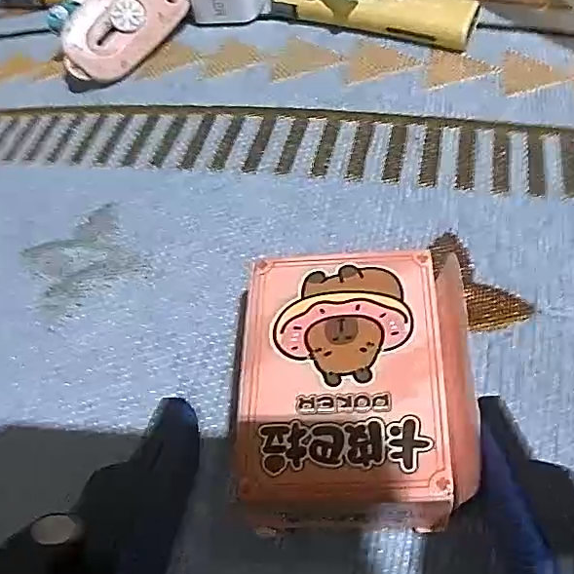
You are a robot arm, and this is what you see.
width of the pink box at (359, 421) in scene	5 cm.
